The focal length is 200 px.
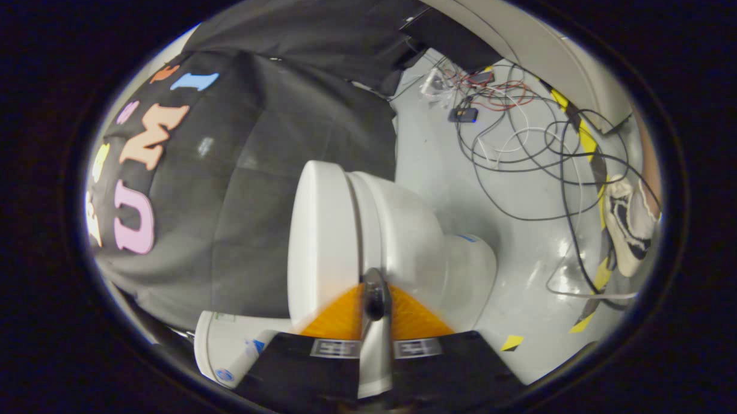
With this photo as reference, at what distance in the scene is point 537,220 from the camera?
1.021ft

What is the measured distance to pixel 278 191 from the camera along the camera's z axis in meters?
0.707

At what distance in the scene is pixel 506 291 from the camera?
33.5cm

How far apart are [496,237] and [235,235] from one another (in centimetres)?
82.2

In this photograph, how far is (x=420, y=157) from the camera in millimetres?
745

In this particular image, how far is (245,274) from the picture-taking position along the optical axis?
585mm

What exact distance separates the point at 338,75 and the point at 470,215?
3.455 feet

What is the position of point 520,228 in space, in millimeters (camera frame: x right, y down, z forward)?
(346, 53, 350)

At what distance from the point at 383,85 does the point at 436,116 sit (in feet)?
1.743

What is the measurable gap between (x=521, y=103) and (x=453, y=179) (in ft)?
1.190

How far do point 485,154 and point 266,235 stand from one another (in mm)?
790

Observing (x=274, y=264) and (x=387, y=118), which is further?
(x=387, y=118)

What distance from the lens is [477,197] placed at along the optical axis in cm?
48.5

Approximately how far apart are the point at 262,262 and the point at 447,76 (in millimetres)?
1115

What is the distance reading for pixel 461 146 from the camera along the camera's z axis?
55.5cm

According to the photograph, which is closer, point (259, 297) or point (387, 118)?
point (259, 297)

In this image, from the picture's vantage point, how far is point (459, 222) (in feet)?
1.726

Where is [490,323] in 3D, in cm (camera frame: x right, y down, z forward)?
(29.5, 32.8, 32.9)

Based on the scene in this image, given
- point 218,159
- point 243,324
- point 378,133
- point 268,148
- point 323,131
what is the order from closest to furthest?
point 243,324
point 218,159
point 268,148
point 323,131
point 378,133

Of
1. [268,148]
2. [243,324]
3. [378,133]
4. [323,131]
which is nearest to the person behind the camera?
[243,324]

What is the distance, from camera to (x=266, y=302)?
600mm

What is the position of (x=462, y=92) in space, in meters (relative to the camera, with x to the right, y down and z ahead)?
(0.329, -0.475, 0.532)

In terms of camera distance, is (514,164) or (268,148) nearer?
(514,164)
